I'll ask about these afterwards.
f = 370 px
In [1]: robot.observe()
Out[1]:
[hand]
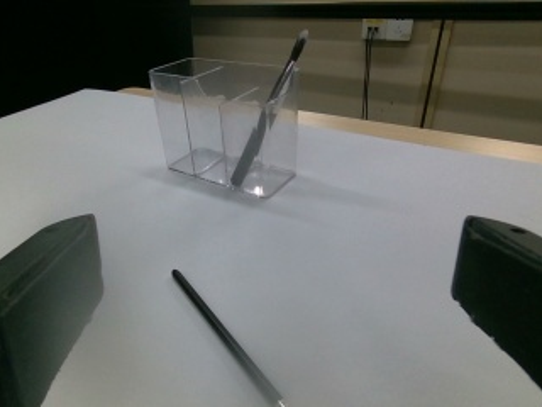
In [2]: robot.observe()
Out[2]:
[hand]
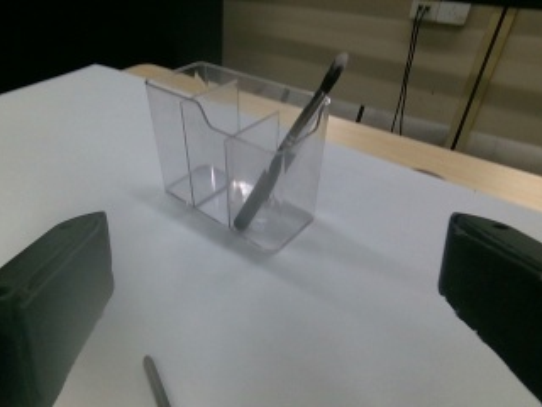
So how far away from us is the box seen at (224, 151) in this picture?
It's roughly 244 millimeters from the lens.
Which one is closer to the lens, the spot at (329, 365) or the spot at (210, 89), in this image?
The spot at (329, 365) is closer to the camera.
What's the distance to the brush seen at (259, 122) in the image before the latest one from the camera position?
The brush seen at (259, 122) in the image before the latest one sits about 287 millimeters away.
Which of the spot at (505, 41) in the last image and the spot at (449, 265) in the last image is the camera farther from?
It would be the spot at (505, 41) in the last image.
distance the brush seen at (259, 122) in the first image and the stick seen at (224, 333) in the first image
Around 160 millimeters.
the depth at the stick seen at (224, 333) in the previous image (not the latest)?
203 millimeters from the camera.
